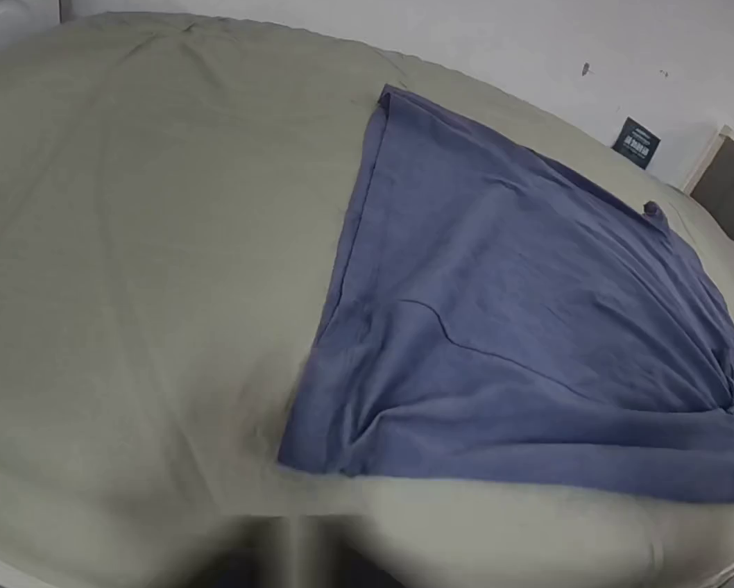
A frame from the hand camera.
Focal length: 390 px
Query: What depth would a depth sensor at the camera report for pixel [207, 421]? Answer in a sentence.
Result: The z-distance from the camera to pixel [207, 421] is 150 mm.
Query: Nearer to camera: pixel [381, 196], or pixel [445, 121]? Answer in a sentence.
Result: Measured from the camera, the closer of pixel [381, 196] and pixel [445, 121] is pixel [381, 196].
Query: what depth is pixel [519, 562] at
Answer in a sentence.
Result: Pixel [519, 562] has a depth from the camera of 157 mm.
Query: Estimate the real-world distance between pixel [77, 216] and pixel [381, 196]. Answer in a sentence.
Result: Pixel [77, 216] and pixel [381, 196] sit about 222 mm from each other.
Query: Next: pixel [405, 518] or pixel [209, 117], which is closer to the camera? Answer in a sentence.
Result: Of pixel [405, 518] and pixel [209, 117], nearest the camera position is pixel [405, 518].
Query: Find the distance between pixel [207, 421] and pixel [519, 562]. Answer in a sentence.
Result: Pixel [207, 421] and pixel [519, 562] sit about 167 mm from each other.
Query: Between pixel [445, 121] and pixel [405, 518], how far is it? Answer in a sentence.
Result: The straight-line distance between pixel [405, 518] and pixel [445, 121] is 438 mm.
